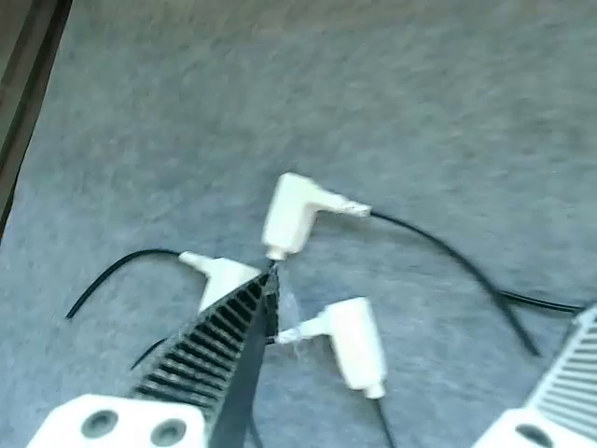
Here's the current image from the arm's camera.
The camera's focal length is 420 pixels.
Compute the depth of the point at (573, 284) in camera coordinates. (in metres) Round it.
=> 0.24 metres
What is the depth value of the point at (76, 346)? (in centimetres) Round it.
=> 34 centimetres
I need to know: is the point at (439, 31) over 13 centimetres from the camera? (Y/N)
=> Y
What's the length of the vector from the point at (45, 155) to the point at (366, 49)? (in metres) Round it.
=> 0.30 metres
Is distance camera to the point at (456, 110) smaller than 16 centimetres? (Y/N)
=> N
